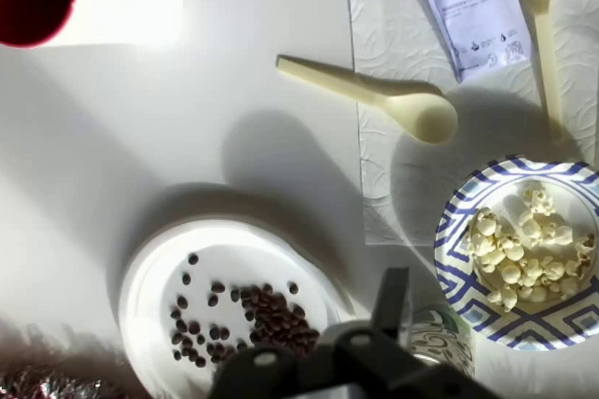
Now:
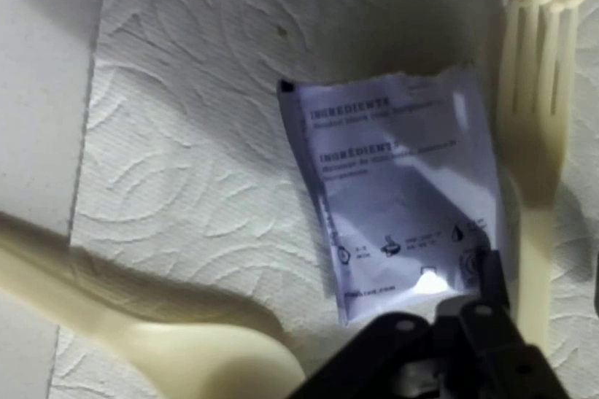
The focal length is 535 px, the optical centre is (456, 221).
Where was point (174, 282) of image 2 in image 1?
[396, 80]
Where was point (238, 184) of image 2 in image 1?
[413, 32]
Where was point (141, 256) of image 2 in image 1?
[382, 72]
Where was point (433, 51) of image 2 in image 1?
out of view
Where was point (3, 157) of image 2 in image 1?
[323, 41]
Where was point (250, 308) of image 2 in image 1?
[428, 86]
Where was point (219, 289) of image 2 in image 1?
[414, 80]
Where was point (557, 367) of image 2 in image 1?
[564, 88]
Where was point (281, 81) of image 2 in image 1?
out of view
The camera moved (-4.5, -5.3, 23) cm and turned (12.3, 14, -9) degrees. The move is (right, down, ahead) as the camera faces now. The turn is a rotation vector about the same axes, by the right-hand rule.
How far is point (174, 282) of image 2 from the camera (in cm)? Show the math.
Match in image 1: (396, 80)
Lens distortion: small
With the camera's turn undone = (396, 80) rotated by (-12.3, -14, 9) degrees = (277, 176)
Disparity in y = 176 - 282 = -106 px
Pixels from centre = 176 - 221 = -45 px
Depth = (focal length * move down - pixels from centre * move ahead) / disparity = (535 * (-5.3) - (-45) * 23) / (-106) = (-2835.5 - (-1035)) / (-106) = -1800.5 / (-106) = 17.0 cm
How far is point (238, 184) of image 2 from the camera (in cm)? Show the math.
Match in image 1: (413, 32)
Lens distortion: small
With the camera's turn undone = (413, 32) rotated by (-12.3, -14, 9) degrees = (304, 134)
Disparity in x = 304 - 238 = 66 px
Pixels from centre = 304 - 456 = -152 px
Depth = (focal length * move right - pixels from centre * move ahead) / disparity = (535 * (-4.5) - (-152) * 23) / 66 = (-2407.5 - (-3496)) / 66 = 1088.5 / 66 = 16.5 cm
